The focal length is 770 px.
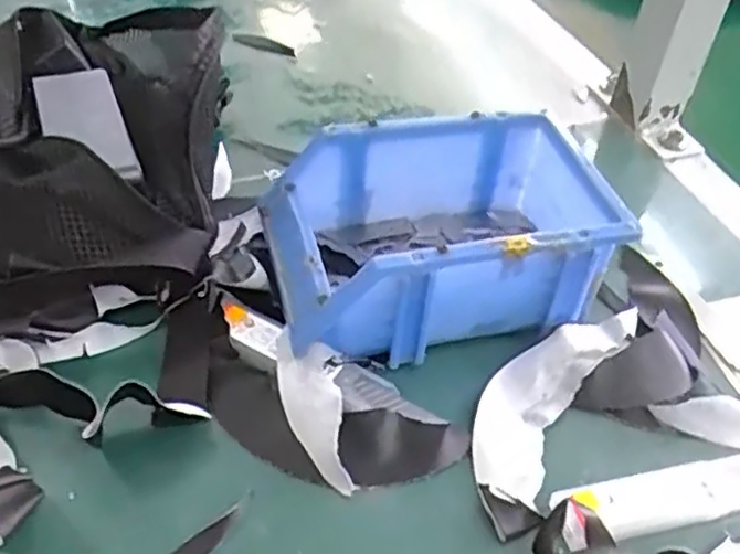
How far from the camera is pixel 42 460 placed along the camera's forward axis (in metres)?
0.36

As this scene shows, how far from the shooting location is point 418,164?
467mm

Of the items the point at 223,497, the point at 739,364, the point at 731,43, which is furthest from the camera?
the point at 731,43

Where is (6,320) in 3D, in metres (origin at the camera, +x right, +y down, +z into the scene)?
(-0.185, 0.022, 0.389)

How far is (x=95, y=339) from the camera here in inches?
15.97

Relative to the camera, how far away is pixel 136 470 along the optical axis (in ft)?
1.18

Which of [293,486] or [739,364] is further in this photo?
[739,364]

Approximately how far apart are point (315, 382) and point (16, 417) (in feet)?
0.48

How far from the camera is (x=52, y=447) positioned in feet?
1.19

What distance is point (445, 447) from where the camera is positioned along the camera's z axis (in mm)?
370

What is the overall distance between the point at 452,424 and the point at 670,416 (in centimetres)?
11.3

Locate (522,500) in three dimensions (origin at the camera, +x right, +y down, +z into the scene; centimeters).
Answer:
(7.0, 10.3, 35.2)

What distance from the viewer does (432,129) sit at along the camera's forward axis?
1.484ft

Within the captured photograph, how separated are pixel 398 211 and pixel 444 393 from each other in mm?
139

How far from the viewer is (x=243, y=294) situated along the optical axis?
0.42 meters

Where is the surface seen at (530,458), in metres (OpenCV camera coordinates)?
(0.078, 0.088, 0.370)

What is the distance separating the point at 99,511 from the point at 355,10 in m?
0.66

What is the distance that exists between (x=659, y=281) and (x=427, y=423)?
18.8 cm

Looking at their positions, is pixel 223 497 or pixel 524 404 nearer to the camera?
pixel 223 497

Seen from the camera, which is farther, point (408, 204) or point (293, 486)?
point (408, 204)

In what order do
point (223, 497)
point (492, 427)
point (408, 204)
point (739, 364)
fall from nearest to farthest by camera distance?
1. point (223, 497)
2. point (492, 427)
3. point (739, 364)
4. point (408, 204)

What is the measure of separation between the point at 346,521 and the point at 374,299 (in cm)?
10.4

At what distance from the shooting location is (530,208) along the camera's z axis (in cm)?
50.9
